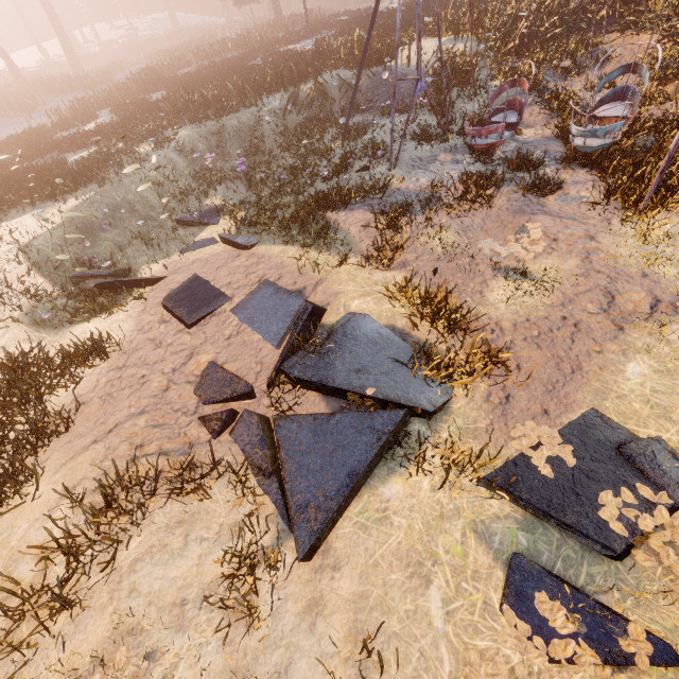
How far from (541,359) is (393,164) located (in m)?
7.53

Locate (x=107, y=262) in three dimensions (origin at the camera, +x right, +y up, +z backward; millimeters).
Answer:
(-5937, 1970, -8695)

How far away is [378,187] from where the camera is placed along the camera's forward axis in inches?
356

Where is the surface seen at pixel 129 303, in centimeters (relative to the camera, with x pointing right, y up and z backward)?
(-482, 82, -781)

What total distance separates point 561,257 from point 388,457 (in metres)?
4.91

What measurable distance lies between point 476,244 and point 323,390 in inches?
185

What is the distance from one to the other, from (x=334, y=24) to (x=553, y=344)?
37.8 m

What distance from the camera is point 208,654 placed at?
3.21 m

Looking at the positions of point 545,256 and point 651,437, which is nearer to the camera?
point 651,437

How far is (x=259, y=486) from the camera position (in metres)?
4.36

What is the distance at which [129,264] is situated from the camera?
9.13 metres

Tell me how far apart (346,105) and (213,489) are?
1596cm

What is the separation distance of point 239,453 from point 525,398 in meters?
3.91

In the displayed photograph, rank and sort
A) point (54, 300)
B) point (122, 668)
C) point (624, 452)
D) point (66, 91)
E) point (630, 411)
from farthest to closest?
point (66, 91), point (54, 300), point (630, 411), point (624, 452), point (122, 668)

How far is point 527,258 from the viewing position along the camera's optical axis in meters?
6.57

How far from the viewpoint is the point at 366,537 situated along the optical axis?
3.72 meters

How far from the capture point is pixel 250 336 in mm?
6254

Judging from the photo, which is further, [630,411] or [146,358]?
[146,358]

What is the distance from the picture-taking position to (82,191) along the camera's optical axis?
1094 cm

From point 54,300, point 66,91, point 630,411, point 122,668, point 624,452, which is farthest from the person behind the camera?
point 66,91

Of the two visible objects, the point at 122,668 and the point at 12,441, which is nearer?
the point at 122,668

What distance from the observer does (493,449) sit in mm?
4066

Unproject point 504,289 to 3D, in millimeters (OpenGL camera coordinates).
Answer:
(2866, 876, -5898)
